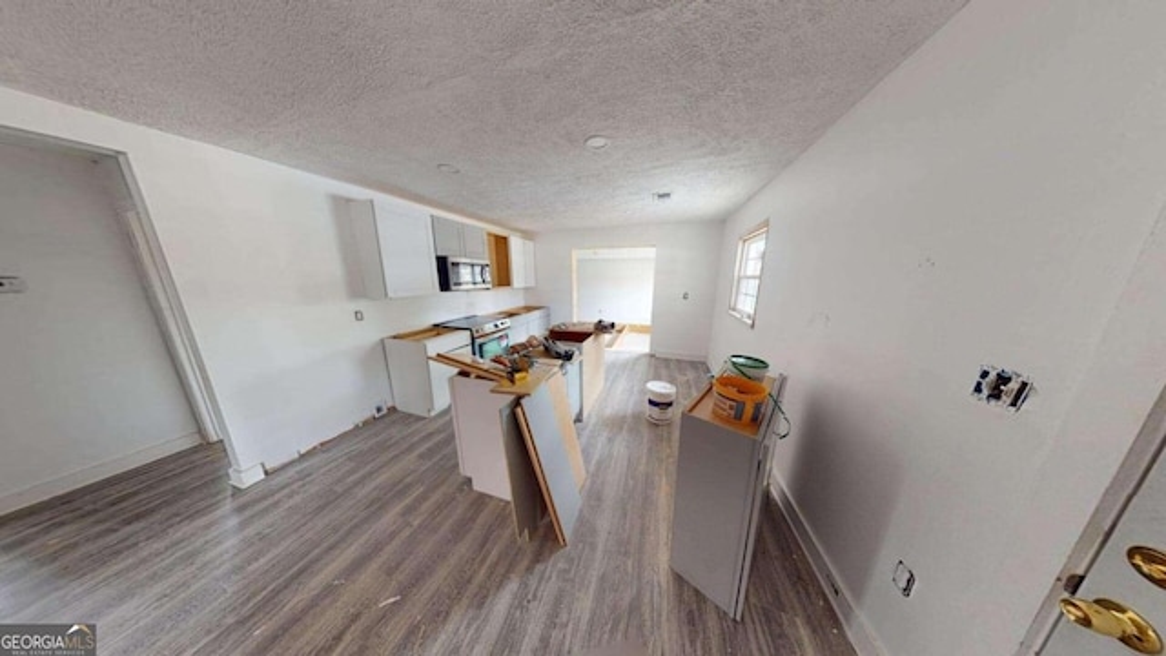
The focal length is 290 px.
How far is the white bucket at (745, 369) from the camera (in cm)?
160.1
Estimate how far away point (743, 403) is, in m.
1.272
